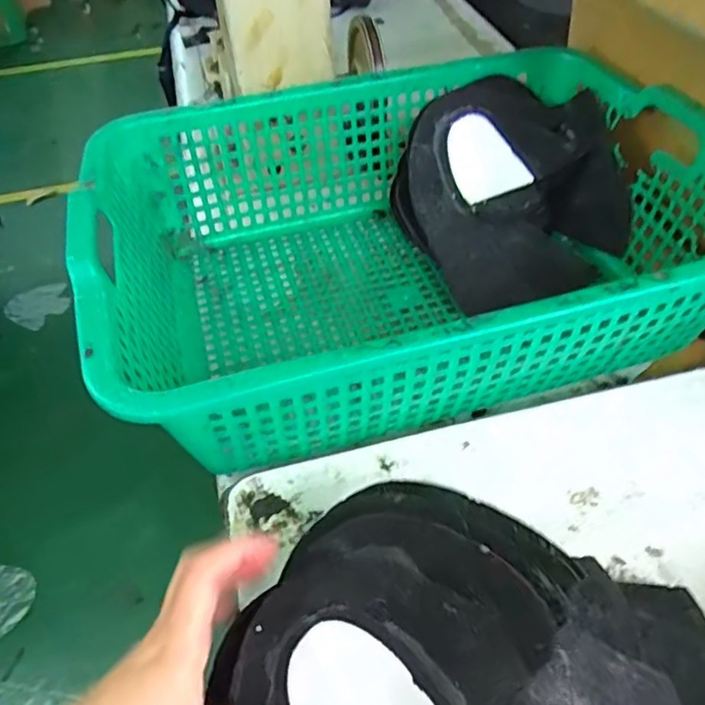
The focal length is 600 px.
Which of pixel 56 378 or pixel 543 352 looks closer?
pixel 543 352

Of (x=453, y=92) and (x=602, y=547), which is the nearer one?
(x=602, y=547)

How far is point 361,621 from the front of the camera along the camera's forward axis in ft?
0.975

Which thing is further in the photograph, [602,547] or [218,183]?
[218,183]

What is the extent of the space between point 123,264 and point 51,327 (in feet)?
4.562

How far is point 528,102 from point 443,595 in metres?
0.527

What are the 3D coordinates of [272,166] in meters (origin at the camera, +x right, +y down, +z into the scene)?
(-0.081, -0.188, 0.609)

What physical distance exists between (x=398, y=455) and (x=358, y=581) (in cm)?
13.5

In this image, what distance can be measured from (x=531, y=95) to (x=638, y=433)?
14.99 inches

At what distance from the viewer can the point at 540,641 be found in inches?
10.06

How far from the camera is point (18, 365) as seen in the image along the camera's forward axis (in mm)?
1602

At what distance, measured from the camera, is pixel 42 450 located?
148.6 cm

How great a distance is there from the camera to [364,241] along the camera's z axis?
2.057ft

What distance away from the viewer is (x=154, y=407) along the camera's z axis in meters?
0.316

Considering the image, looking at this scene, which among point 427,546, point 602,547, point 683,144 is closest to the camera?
point 427,546

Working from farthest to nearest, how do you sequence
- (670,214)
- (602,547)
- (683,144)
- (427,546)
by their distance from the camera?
1. (683,144)
2. (670,214)
3. (602,547)
4. (427,546)

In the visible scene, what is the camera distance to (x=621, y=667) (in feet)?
1.030

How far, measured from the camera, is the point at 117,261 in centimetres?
44.5

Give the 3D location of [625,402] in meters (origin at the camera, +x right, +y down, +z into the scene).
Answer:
(0.203, 0.037, 0.449)

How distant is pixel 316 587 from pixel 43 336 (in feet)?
5.213

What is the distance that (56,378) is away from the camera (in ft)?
5.172

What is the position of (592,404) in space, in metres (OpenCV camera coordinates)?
(0.179, 0.039, 0.449)

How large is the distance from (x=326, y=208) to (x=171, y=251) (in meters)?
0.168
